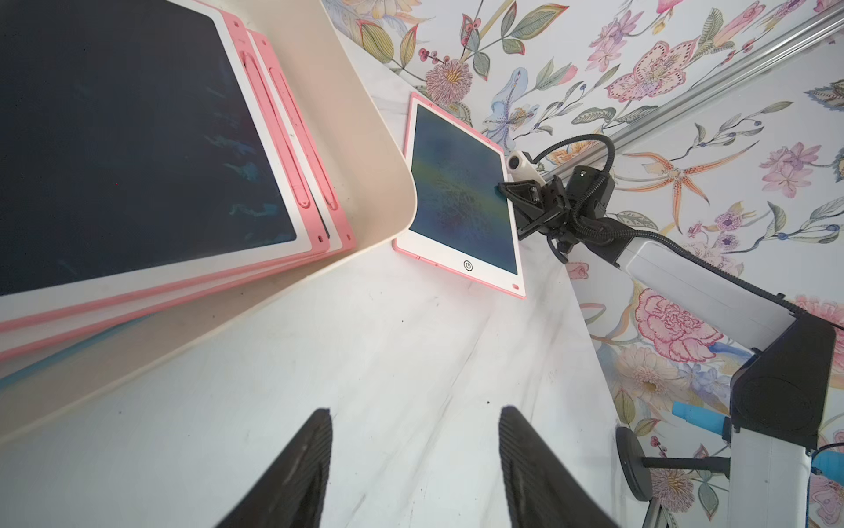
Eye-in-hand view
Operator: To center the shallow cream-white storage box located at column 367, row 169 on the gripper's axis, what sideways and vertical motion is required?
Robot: Left: 0.043 meters, up: 0.037 meters.
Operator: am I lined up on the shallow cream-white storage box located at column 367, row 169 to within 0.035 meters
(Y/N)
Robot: N.
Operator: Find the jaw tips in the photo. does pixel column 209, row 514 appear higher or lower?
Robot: Lower.
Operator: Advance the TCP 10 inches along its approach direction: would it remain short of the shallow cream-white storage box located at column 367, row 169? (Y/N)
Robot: N.
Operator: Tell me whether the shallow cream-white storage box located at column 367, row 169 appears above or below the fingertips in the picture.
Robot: Above.
